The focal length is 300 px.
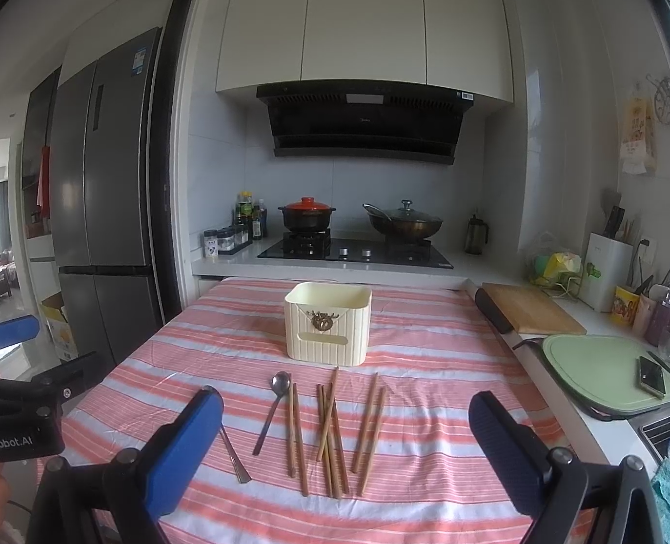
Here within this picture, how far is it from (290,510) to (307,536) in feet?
0.134

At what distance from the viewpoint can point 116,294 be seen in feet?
3.584

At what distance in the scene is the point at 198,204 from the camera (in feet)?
3.570

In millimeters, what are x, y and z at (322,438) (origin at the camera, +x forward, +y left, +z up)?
(372, 19, -231)

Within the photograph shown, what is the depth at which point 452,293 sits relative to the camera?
0.956m

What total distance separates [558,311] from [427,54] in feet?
3.443

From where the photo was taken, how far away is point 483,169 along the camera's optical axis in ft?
4.448

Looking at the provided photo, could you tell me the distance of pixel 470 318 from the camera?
0.768 metres

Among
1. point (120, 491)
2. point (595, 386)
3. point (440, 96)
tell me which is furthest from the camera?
point (440, 96)

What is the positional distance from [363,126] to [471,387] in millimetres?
1170

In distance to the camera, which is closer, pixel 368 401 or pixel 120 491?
pixel 120 491

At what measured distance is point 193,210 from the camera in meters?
1.060

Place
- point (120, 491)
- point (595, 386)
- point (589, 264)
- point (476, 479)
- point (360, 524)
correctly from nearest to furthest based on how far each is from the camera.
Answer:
point (120, 491)
point (360, 524)
point (476, 479)
point (595, 386)
point (589, 264)

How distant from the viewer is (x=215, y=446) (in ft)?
1.131

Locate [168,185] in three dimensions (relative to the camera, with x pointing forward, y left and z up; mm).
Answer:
(920, 590, 321)

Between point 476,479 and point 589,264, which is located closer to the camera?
point 476,479

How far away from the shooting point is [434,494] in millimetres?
273

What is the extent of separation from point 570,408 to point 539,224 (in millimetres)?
847

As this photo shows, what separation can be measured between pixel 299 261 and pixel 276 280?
113mm

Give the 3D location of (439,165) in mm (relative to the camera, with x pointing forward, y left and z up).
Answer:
(1402, -527, 553)

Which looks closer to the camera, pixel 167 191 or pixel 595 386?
pixel 595 386

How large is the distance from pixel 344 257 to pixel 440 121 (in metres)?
0.768

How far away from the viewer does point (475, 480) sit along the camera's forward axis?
287mm
